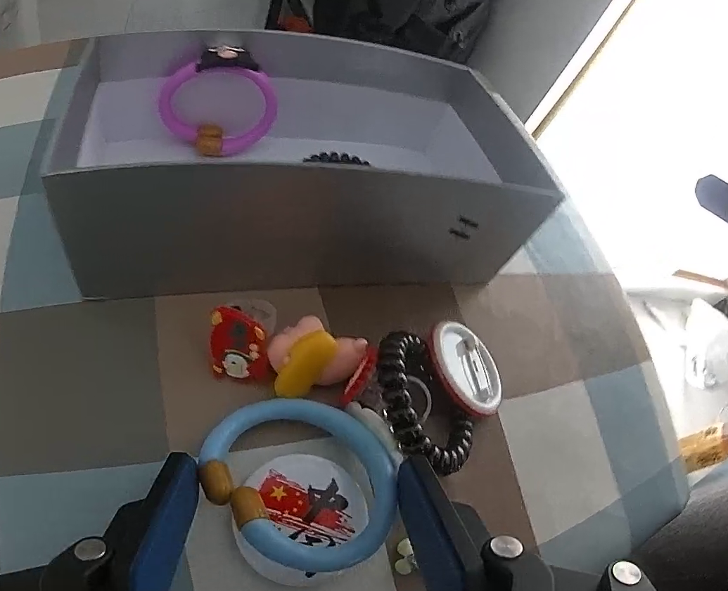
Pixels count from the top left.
Euclidean distance pixel (262,59) to the red charm seen at (235,342) = 130mm
additional distance the open grey box seen at (296,230) beyond the round flag badge seen at (307,511) = 20mm
depth diff pixel (262,59) - pixel (226,393) = 36mm
estimated depth of the red-rimmed white badge seen at (465,367) = 166mm
depth reading for the red charm seen at (235,342) = 131mm
pixel (511,367) camera depth = 186mm
pixel (95,282) vs pixel (525,294) nearer = Pixel (95,282)
